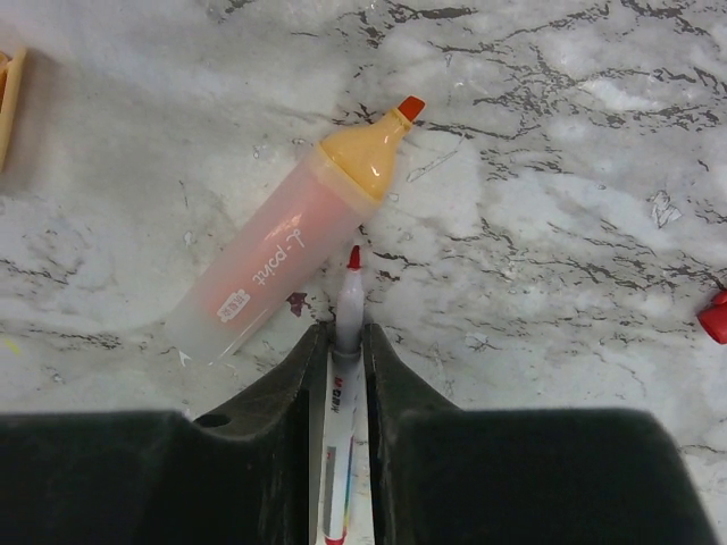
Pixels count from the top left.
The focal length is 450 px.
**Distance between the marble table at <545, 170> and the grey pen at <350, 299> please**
I'd say 69 mm.

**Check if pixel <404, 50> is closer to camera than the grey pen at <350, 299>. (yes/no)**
Yes

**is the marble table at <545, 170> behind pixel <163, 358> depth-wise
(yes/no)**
No

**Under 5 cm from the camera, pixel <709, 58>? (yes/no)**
No

